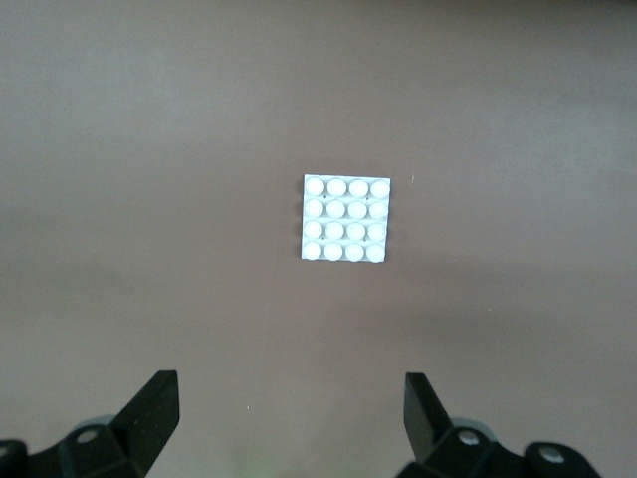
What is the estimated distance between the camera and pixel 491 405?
2.104 ft

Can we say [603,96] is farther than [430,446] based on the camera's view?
Yes

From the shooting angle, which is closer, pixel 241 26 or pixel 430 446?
pixel 430 446

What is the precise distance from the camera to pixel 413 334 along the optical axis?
617 mm

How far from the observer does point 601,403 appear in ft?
2.10

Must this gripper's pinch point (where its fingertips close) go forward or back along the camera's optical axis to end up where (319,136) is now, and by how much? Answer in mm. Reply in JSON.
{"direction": "forward", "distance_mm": 395}

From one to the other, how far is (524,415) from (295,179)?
0.55m

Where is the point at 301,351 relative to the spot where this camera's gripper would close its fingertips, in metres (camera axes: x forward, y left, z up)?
(0.457, 0.021, -0.118)

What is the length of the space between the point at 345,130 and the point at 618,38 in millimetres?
401

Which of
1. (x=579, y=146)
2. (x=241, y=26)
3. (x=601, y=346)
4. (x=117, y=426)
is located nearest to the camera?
(x=117, y=426)

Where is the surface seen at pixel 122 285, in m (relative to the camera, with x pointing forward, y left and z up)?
(0.596, 0.308, -0.070)

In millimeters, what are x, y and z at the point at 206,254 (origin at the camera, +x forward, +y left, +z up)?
(589, 175, -21)

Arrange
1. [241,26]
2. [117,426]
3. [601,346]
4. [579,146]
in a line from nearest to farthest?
[117,426] → [241,26] → [579,146] → [601,346]

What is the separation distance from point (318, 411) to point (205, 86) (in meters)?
0.54

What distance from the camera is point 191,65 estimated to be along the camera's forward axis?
537 mm

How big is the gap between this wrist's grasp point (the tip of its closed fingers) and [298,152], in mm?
441

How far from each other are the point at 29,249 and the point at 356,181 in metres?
0.51

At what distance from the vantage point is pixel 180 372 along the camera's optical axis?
62.6 centimetres

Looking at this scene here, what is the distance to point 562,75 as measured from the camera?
544mm

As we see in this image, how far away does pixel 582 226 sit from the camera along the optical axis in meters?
0.59

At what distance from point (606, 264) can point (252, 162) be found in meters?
0.57

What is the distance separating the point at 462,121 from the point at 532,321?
336 millimetres

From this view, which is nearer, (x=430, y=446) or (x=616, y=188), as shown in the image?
(x=430, y=446)

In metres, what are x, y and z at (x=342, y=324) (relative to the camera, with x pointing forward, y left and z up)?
(0.613, -0.035, -0.133)

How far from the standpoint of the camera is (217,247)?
1.928 feet

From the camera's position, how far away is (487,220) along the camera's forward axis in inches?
22.97

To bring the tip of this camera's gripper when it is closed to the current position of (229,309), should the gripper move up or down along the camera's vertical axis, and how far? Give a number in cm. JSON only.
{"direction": "down", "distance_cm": 4.8}
